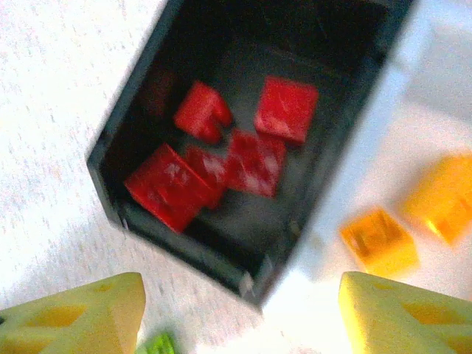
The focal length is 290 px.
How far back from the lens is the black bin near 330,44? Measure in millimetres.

Its depth is about 180 mm.

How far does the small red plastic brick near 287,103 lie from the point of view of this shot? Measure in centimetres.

Depth: 18 cm.

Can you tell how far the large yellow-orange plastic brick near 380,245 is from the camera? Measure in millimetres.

That's 168 mm.

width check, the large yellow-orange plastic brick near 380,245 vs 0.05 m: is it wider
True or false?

false

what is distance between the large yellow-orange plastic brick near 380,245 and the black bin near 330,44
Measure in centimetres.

Best guess: 13 cm.

